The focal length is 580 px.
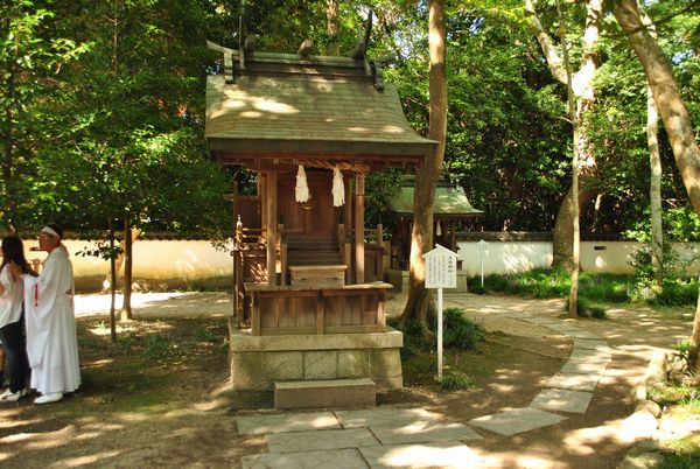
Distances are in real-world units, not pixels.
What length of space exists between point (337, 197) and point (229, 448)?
353 cm

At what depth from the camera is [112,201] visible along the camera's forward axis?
28.5 ft

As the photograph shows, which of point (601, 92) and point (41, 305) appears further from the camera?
point (601, 92)

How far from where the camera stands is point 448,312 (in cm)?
1077

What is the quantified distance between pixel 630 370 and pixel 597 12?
5583mm

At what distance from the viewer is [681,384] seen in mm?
6891

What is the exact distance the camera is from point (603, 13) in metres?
4.47

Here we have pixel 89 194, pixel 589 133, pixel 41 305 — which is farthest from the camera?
pixel 589 133

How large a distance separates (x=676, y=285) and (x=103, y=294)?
53.8 ft

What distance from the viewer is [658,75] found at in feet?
22.4

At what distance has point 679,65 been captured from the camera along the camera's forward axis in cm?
1477

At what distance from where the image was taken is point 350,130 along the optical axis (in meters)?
7.39

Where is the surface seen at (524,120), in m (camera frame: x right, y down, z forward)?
(6.34, -4.13, 20.94)

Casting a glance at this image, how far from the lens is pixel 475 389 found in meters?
7.53

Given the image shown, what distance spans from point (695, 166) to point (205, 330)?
8.61 meters

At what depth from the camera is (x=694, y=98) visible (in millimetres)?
16234

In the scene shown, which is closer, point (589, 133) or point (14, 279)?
point (14, 279)

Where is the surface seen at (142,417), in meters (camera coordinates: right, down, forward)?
(-2.19, 1.93, 6.08)

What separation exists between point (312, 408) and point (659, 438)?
11.3 ft

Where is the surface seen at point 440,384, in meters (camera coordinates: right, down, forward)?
(1.20, 1.99, 7.64)

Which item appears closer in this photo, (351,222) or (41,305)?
(41,305)

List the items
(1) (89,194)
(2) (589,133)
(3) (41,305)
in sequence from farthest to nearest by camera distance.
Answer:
(2) (589,133)
(1) (89,194)
(3) (41,305)

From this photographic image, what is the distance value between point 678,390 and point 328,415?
4.05m
